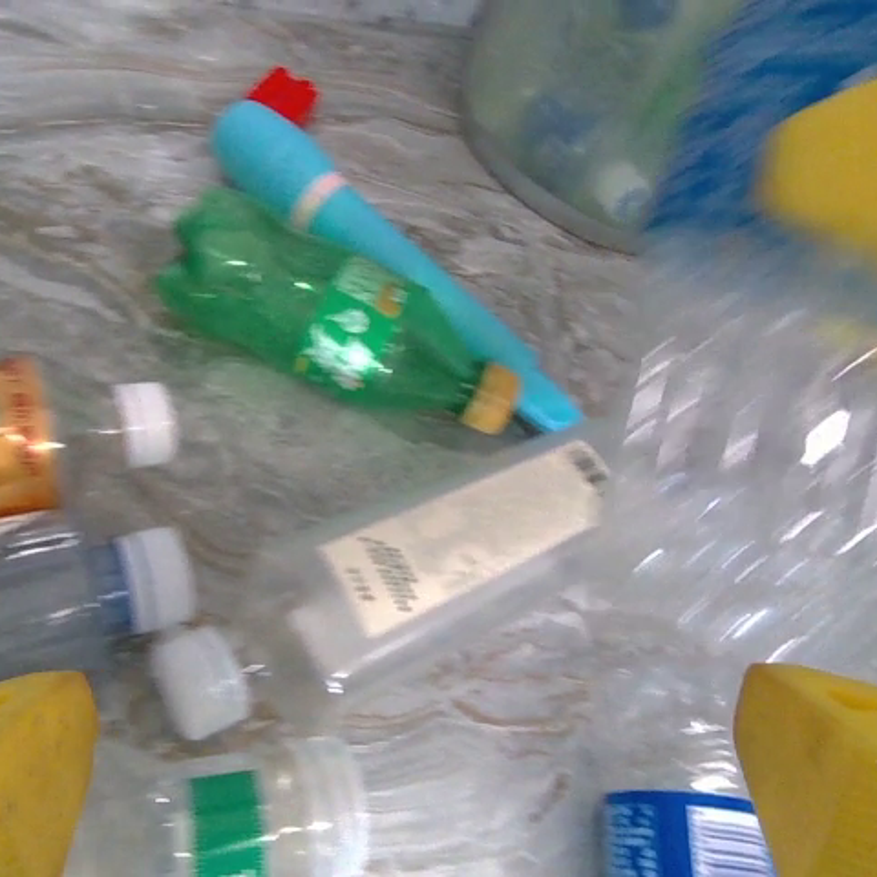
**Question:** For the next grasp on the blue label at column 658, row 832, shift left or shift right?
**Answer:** Right.

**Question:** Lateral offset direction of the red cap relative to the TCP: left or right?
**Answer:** Left.

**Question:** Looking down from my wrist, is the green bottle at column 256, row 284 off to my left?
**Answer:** Yep.

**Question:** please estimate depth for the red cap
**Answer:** 41.3 centimeters.

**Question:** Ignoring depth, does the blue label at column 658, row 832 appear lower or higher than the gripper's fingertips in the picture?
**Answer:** Lower.

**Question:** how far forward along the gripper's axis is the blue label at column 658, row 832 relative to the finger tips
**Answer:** 8.3 centimeters.

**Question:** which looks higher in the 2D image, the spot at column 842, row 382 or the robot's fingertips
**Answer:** The spot at column 842, row 382.

